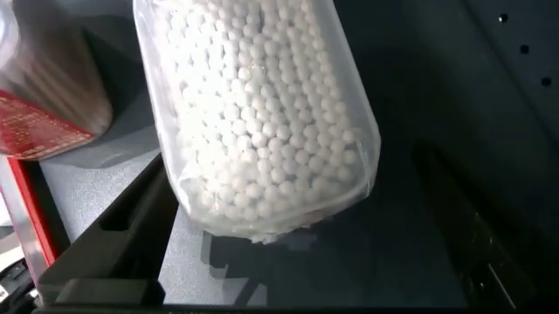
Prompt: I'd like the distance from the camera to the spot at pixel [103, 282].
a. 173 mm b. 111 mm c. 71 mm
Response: c.

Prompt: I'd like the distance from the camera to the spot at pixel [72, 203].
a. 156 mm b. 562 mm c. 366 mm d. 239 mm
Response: a.

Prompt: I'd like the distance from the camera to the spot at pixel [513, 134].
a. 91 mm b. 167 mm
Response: b.

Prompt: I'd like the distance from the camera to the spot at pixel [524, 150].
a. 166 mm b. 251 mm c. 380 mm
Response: a.

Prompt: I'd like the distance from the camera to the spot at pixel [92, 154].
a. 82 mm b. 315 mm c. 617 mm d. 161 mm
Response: d.

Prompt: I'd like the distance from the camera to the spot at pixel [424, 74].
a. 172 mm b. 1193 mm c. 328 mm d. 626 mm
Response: a.

